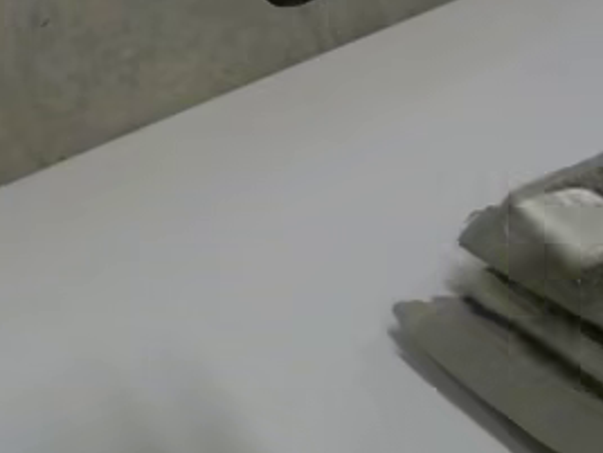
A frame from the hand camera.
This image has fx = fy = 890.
<question>Please give distance of the point at (70, 95) from the point at (122, 55). I need it in inches. Answer in a sentence.</question>
<answer>It's about 1.9 inches.</answer>
<question>Tell me if the point at (275, 122) is beyond 9.6 inches from the camera. Write 1 for yes and 0 for no.</question>
<answer>1</answer>
<question>Which of the point at (412, 138) and the point at (70, 95) is at the front, depth-wise? Answer in a sentence.</question>
<answer>The point at (412, 138) is the nearer one.</answer>
